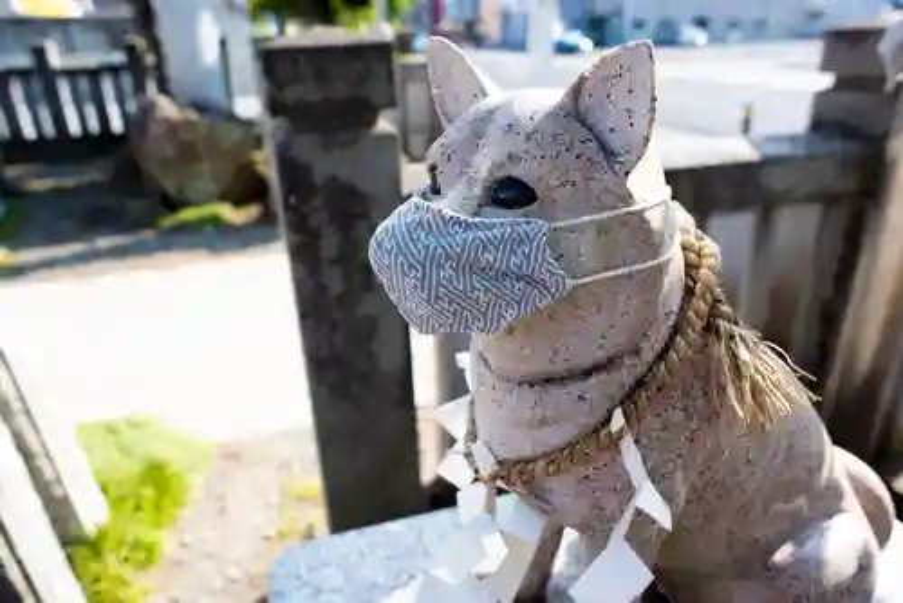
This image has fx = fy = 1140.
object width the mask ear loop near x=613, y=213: 0.005 m.
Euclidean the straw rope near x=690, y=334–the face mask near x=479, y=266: 0.196 m.
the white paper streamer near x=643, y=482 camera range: 0.870 m.
